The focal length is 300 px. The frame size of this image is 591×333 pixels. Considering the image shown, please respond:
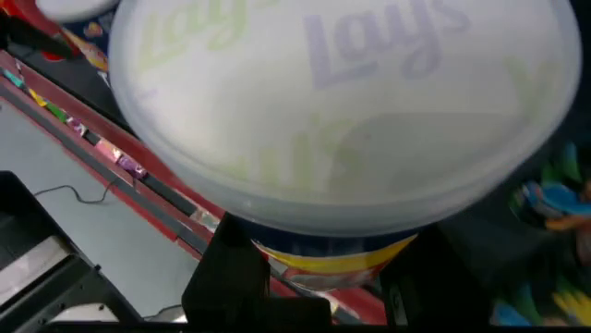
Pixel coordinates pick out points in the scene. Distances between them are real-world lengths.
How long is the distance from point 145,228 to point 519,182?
1327mm

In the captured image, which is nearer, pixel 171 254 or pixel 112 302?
pixel 112 302

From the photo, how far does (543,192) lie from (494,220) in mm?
53

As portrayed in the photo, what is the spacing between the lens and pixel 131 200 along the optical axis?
1326 millimetres

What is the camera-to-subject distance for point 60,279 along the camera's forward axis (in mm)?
450

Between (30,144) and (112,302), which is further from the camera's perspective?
(30,144)

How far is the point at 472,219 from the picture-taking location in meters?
0.328

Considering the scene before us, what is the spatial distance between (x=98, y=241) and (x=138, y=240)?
17.4 centimetres

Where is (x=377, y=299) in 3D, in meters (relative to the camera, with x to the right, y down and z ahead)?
(0.083, 0.130, 0.297)

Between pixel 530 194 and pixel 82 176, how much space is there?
5.461 ft

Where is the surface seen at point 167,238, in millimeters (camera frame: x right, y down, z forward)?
(-521, 296, 1257)

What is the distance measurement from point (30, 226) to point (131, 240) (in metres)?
0.857

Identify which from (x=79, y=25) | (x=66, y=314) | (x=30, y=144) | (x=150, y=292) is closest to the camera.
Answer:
(x=79, y=25)

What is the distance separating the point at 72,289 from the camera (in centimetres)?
45.7

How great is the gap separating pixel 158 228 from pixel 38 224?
2.664 ft

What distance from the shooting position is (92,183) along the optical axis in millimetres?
1399

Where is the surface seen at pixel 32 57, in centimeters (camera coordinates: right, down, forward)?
(-47.1, -19.8, 54.8)

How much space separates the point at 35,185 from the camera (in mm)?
1425

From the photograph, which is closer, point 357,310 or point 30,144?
point 357,310

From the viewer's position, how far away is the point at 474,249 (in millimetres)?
315

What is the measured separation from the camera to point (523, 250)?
309 mm

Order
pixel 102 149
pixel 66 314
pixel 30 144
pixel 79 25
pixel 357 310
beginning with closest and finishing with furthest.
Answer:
pixel 79 25
pixel 357 310
pixel 66 314
pixel 102 149
pixel 30 144

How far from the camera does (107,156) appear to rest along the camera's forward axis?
36.81 inches
